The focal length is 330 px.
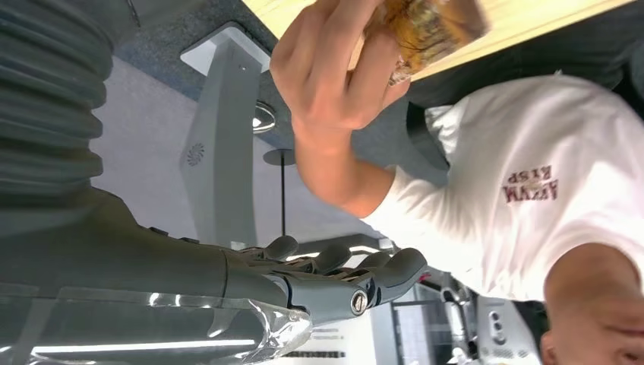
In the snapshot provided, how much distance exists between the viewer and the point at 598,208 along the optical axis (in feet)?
1.62

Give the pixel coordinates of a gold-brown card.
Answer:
(429, 26)

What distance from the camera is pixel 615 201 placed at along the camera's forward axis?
48.7cm
